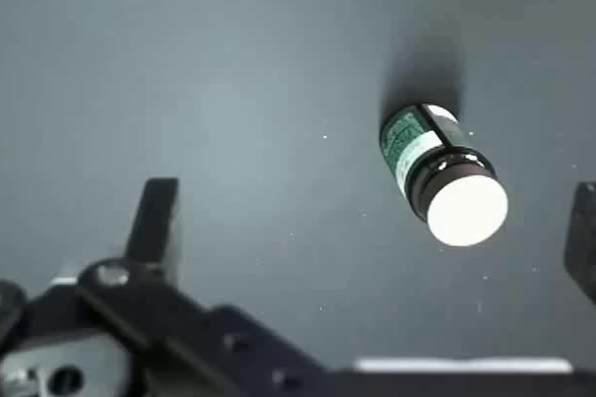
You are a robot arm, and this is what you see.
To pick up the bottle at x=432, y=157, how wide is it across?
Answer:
I'd say 2.3 inches.
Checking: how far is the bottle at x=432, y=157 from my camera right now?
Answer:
20.0 inches from the camera.
